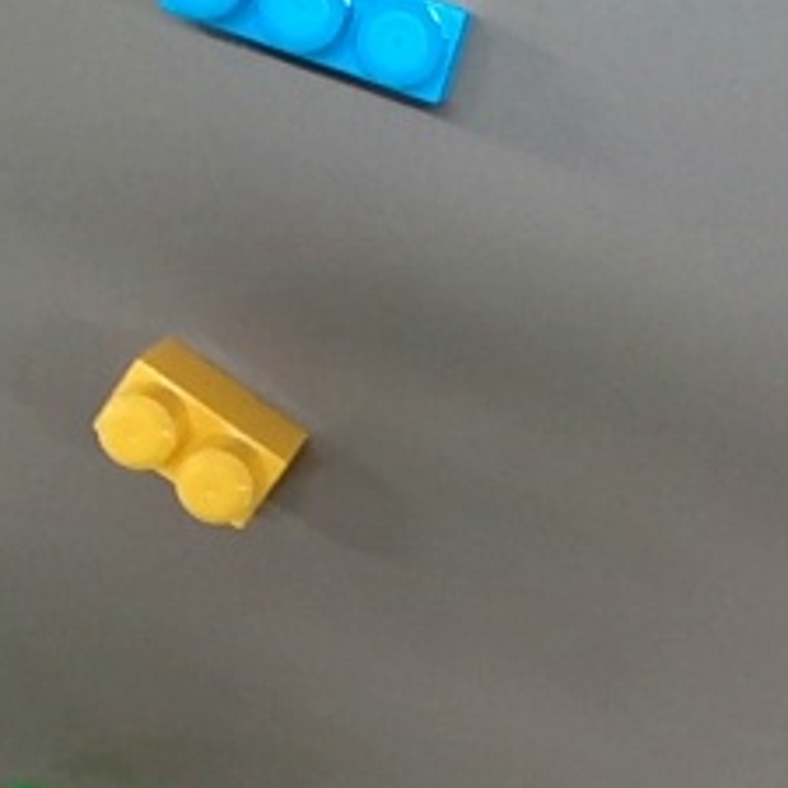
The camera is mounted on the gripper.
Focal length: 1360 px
- If your gaze crosses the photo side to side and lands on the blue brick at (316, 8) earlier than the block at (197, 439), which edge is it heading toward, right or left?
- left
- Sweeping a vertical line from the image's left edge toward its right, would it reach the block at (197, 439) before the blue brick at (316, 8)?
- yes
- After applying np.flipud to the image, which would appear higher, the blue brick at (316, 8) or the block at (197, 439)?
- the block
